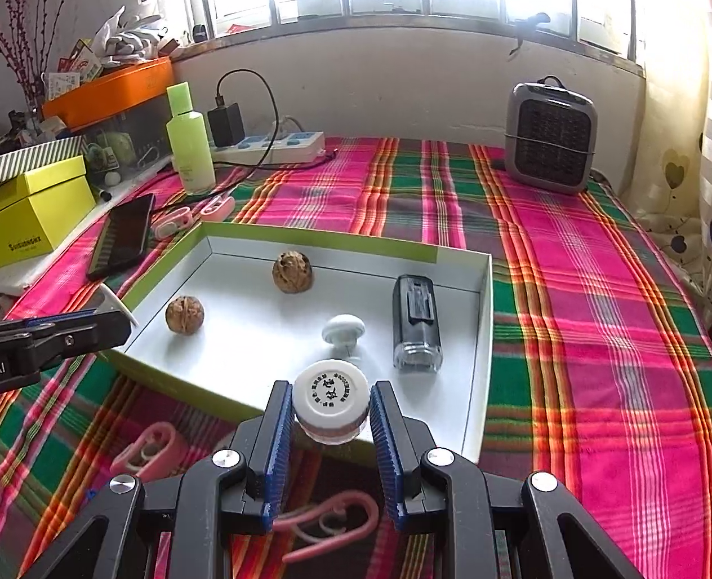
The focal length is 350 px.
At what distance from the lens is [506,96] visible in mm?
513

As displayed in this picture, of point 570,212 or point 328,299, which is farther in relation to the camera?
point 570,212

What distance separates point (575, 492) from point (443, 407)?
0.305ft

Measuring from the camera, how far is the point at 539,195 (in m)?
0.378

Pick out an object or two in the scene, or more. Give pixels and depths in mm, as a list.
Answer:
- white knob (343,329): 201 mm
- small white-capped jar (331,398): 111 mm

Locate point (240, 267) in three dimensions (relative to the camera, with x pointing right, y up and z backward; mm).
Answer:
(-98, 19, -284)

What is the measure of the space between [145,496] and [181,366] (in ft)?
0.528

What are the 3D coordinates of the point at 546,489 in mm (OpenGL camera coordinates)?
(46, -45, -62)

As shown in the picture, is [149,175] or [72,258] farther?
[149,175]

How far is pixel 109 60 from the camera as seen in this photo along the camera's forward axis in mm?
374

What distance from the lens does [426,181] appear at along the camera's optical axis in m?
0.401

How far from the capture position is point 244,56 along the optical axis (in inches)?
21.31

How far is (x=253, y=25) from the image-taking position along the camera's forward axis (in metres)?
0.563

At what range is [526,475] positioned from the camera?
5.73 inches

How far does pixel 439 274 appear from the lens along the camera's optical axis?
247 mm

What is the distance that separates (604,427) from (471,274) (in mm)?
140

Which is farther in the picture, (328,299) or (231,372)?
(328,299)

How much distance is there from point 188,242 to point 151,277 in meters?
0.050
